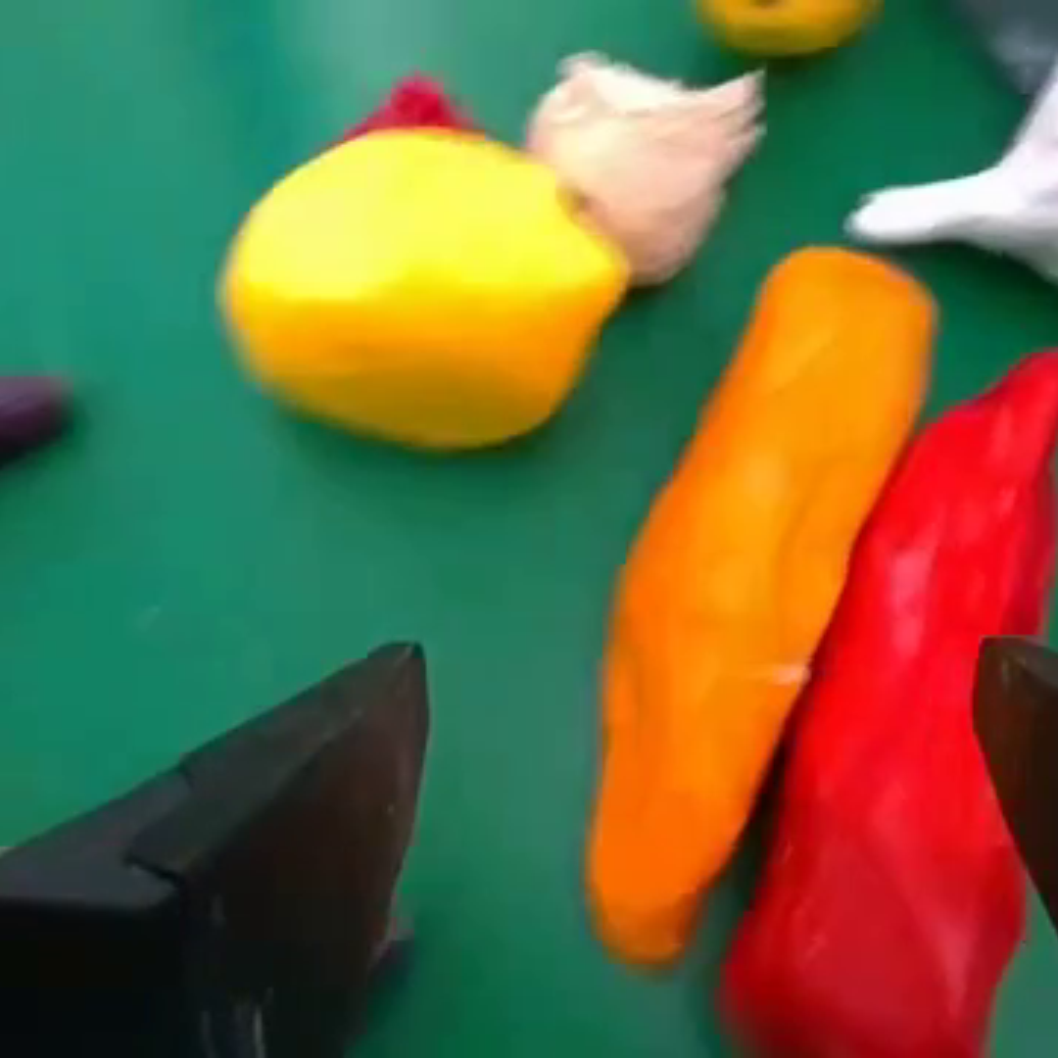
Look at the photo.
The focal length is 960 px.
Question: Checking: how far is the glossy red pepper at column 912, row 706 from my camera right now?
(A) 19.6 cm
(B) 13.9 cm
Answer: (B)

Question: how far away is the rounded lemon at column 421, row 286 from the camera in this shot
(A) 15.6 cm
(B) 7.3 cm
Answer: (A)

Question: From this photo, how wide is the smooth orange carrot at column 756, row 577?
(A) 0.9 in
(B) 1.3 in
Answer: (B)

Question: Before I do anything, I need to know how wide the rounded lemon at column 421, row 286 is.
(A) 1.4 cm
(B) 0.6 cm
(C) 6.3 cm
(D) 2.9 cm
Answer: (C)

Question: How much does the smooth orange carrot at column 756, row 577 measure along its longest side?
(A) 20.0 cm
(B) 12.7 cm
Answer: (B)

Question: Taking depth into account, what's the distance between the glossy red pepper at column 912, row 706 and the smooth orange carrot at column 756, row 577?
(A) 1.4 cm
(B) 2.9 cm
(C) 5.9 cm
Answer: (B)

